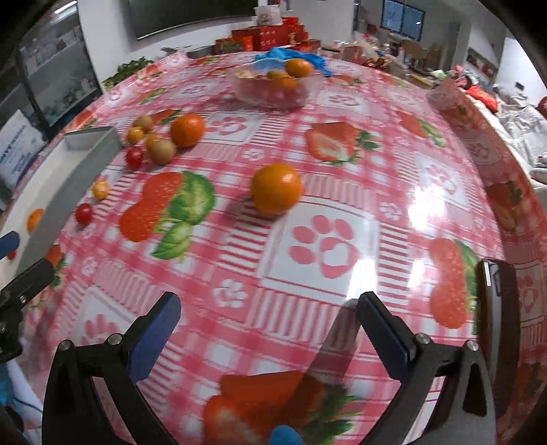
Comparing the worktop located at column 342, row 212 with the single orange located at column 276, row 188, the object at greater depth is the worktop.
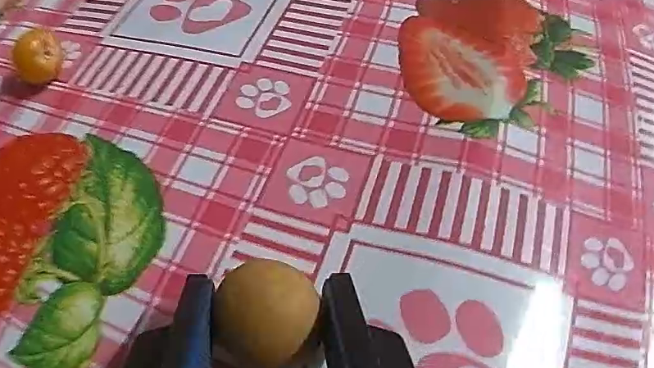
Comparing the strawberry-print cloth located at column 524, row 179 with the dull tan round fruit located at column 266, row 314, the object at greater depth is the strawberry-print cloth.
